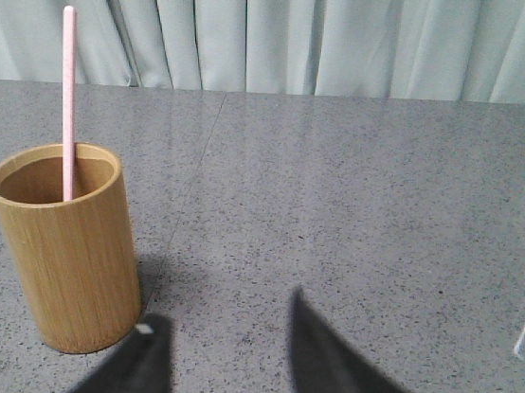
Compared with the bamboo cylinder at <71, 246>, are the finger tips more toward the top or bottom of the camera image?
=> The finger tips are nearer the bottom of the camera image than the bamboo cylinder at <71, 246>.
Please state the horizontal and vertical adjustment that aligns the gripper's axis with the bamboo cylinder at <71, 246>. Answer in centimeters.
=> Move the gripper 9.4 cm to the left and 4.6 cm down.
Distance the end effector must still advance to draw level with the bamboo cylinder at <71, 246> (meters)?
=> 0.161 m more.
